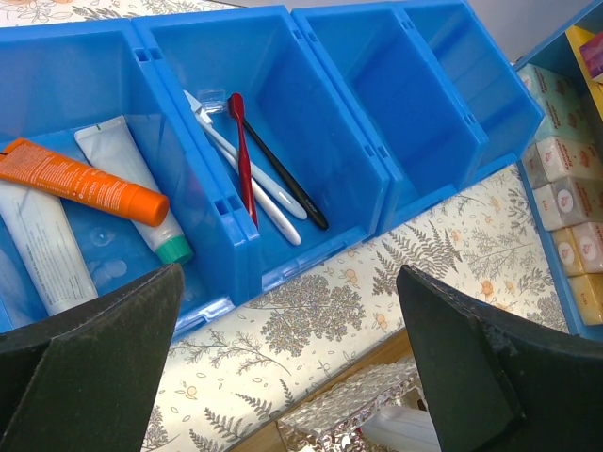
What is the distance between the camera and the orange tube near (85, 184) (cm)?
29.5
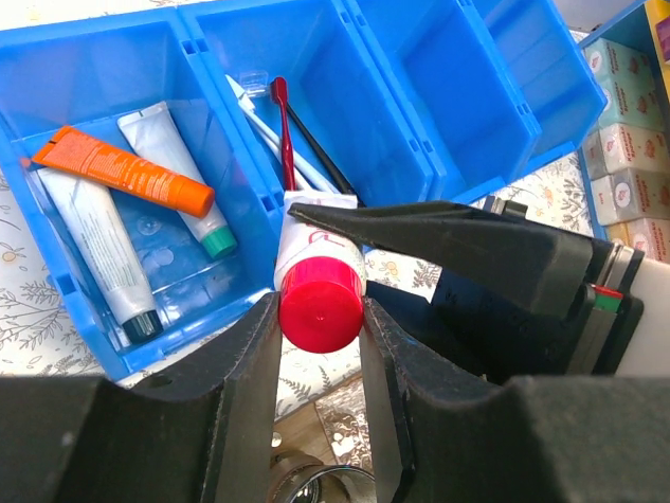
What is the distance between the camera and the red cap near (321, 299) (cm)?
12.5
